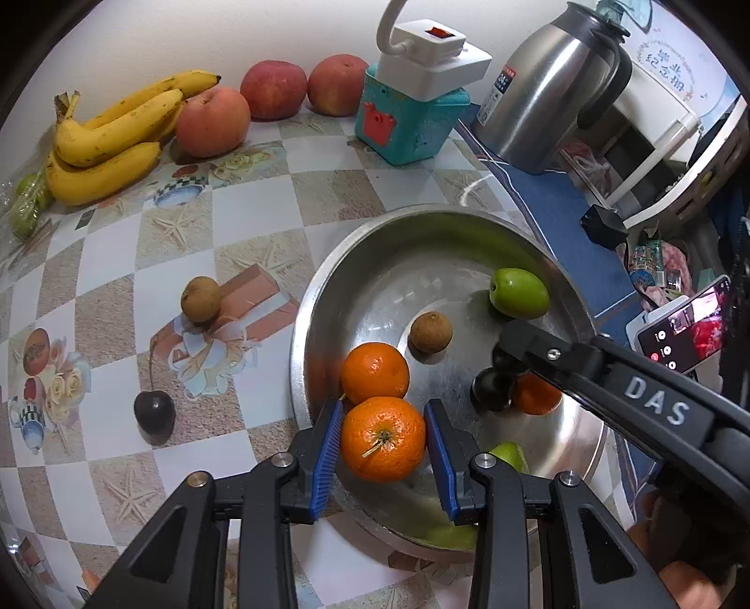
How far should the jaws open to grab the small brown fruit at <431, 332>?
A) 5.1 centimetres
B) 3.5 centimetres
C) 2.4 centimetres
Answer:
C
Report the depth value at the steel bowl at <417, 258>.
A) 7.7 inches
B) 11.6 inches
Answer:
A
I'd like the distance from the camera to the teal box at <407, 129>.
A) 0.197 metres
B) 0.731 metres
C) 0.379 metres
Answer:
A
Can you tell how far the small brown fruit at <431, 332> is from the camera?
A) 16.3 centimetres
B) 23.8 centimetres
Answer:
A
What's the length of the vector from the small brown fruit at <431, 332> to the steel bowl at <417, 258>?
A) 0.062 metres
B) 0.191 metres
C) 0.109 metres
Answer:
A
